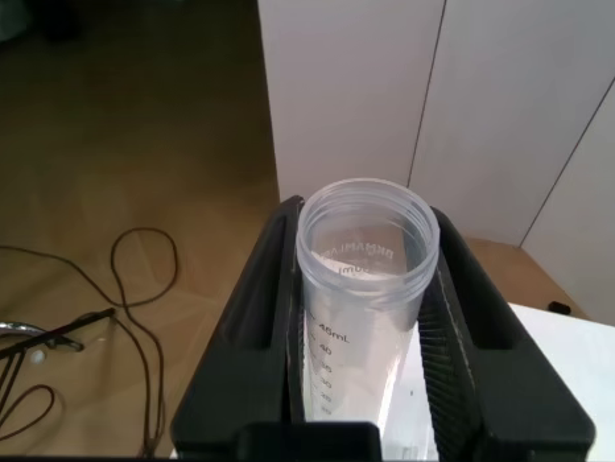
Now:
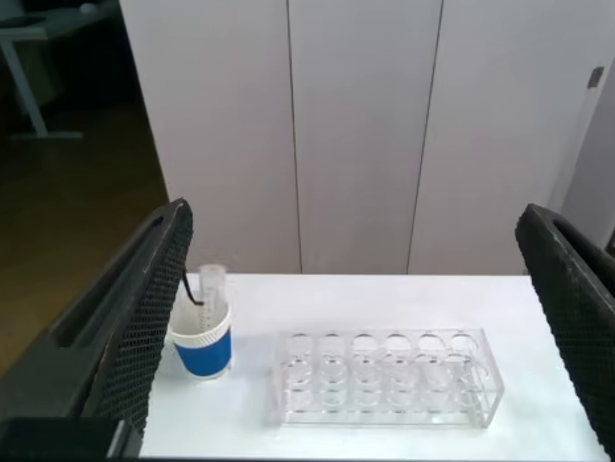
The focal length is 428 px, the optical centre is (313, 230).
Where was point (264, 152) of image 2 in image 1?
[395, 63]
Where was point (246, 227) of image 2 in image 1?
[353, 150]
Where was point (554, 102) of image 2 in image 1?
out of view
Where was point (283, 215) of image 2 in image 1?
[399, 143]
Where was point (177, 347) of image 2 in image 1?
hidden
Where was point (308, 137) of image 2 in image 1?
[457, 51]
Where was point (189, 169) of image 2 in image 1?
[299, 74]
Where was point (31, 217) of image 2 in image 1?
[126, 88]
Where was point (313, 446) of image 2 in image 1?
out of view
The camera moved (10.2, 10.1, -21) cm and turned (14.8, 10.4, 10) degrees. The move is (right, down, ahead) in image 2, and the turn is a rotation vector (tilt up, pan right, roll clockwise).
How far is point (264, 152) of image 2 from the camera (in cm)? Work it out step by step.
Same point in image 1: (395, 63)
Lens distortion: small
Without the rotation = (395, 63) rotated by (-14.8, -10.4, -10) degrees = (295, 178)
Disparity in x = 295 − 264 = 31 px
Pixels from centre = 295 − 313 = -18 px
Depth = (focal length × move right − pixels from centre × move ahead) ÷ disparity = (428 × 10.2 − (-18) × (-21)) ÷ 31 = (4365.6 − 378) ÷ 31 = 3987.6 ÷ 31 = 128.6 cm
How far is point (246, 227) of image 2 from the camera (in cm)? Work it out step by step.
Same point in image 1: (353, 150)
Lens distortion: small
Without the rotation = (353, 150) rotated by (-14.8, -10.4, -10) degrees = (270, 262)
Disparity in y = 262 − 227 = 35 px
Pixels from centre = 262 − 230 = 32 px
Depth = (focal length × move down − pixels from centre × move ahead) ÷ disparity = (428 × 10.1 − 32 × (-21)) ÷ 35 = (4322.8 − (-672)) ÷ 35 = 4994.8 ÷ 35 = 142.7 cm
